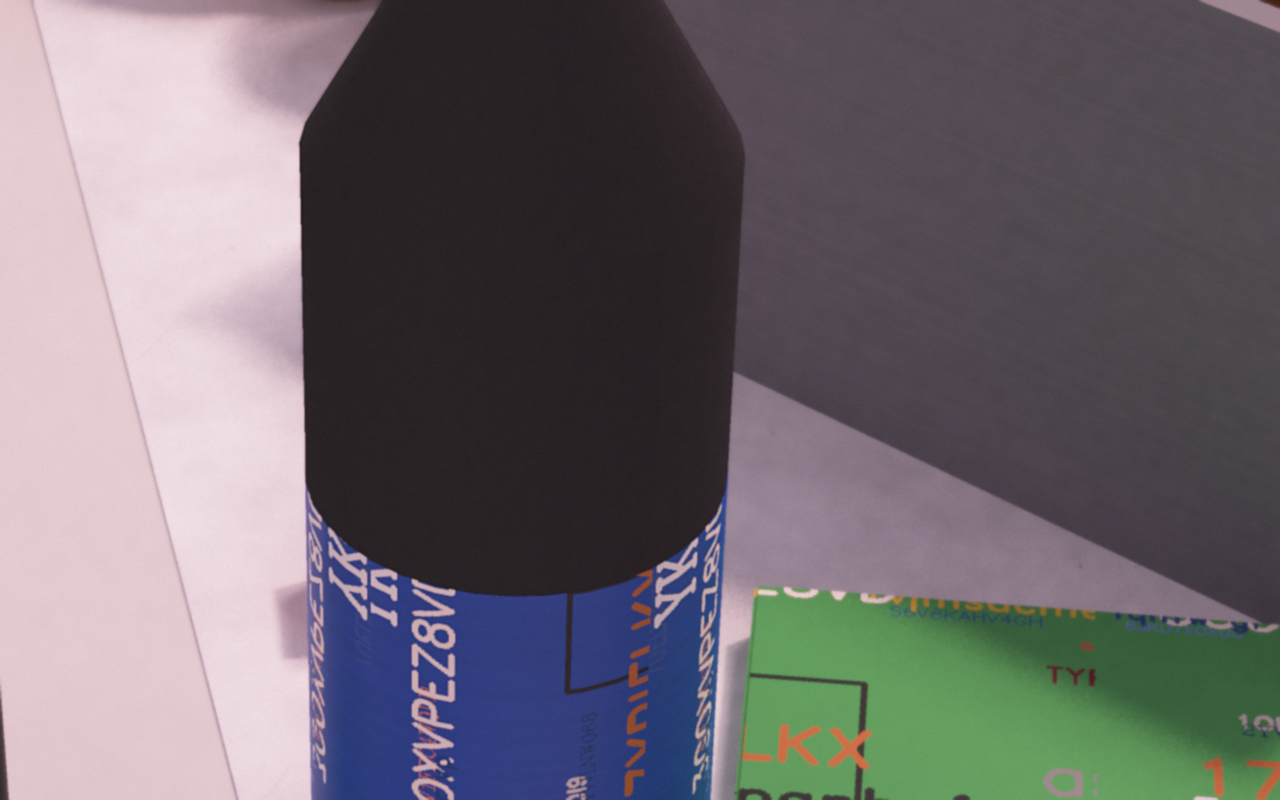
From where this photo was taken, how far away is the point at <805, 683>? 103.2 cm
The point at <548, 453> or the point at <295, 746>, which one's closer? The point at <548, 453>
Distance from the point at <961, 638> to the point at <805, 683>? 4.4 cm
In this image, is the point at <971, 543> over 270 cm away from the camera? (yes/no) No
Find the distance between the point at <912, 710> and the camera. 102.5 cm
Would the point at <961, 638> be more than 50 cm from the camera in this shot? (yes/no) Yes
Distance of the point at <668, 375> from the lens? 81.7 cm
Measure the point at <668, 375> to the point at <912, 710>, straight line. 23.2 cm
